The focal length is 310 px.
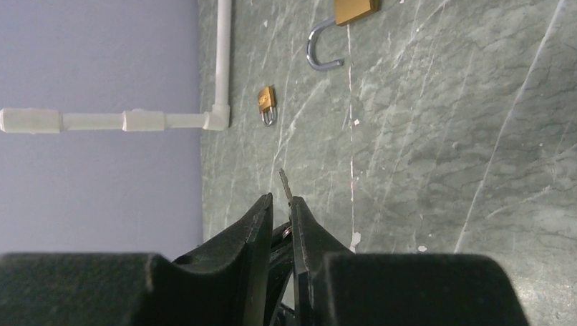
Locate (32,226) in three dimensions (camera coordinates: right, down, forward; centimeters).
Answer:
(-49.2, 12.2, 59.8)

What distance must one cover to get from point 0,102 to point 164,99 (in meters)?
0.287

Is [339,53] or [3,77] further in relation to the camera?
[3,77]

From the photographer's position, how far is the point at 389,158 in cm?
30.0

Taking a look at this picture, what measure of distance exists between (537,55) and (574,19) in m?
0.025

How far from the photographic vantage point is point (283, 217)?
46.0cm

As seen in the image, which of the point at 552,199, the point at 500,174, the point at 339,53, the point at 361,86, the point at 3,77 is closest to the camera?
the point at 552,199

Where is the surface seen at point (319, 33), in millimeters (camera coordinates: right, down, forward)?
(38, -160, 380)

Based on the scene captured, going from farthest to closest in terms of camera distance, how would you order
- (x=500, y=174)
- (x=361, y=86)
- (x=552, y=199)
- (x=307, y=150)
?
(x=307, y=150), (x=361, y=86), (x=500, y=174), (x=552, y=199)

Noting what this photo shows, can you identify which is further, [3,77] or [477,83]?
[3,77]

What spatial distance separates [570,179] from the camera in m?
0.188

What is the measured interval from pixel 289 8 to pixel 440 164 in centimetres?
30.9

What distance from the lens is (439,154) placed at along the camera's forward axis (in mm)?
258

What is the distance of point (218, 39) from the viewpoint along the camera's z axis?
580 millimetres

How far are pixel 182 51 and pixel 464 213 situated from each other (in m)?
0.714

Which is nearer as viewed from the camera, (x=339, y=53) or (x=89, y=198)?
(x=339, y=53)

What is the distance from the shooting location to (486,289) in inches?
1.23

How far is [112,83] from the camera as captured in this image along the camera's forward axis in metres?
0.667

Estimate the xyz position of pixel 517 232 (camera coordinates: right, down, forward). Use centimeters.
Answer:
(16.0, 4.9, 21.2)

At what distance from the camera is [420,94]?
0.271 m

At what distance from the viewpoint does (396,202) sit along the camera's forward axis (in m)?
0.294

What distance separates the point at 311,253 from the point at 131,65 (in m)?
0.744

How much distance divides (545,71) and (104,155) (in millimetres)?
729
